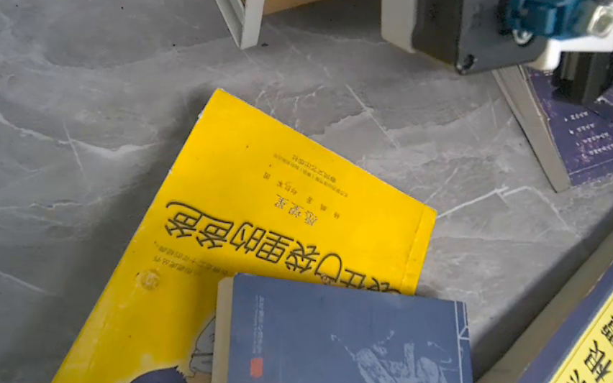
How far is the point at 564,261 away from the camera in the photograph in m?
0.308

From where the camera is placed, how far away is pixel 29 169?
252 millimetres

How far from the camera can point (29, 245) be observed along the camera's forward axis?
9.41 inches

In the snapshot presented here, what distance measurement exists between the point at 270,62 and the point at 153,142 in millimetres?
91

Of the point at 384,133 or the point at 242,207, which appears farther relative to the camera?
the point at 384,133

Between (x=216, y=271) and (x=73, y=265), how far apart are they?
0.245 feet

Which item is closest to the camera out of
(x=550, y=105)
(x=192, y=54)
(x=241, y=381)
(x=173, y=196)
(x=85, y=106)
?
(x=241, y=381)

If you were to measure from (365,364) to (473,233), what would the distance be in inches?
4.50

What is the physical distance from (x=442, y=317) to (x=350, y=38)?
0.593 ft

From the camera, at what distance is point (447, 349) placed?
25.1 centimetres

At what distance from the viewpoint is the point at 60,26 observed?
0.285 metres

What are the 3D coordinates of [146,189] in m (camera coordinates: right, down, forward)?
(-0.090, -0.001, 0.263)

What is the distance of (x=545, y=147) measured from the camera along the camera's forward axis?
1.056 feet

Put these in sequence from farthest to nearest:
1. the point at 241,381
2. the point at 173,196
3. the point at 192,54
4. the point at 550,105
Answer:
1. the point at 550,105
2. the point at 192,54
3. the point at 173,196
4. the point at 241,381

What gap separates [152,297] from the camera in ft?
0.732

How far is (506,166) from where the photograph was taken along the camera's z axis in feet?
1.060

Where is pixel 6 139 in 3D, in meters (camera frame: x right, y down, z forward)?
(-0.167, -0.027, 0.254)

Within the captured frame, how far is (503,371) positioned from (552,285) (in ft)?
0.232

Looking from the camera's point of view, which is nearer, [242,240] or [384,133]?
[242,240]

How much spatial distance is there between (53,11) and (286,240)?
0.653ft

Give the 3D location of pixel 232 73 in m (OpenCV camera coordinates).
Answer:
(-0.049, -0.070, 0.301)

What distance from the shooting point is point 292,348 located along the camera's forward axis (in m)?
0.214
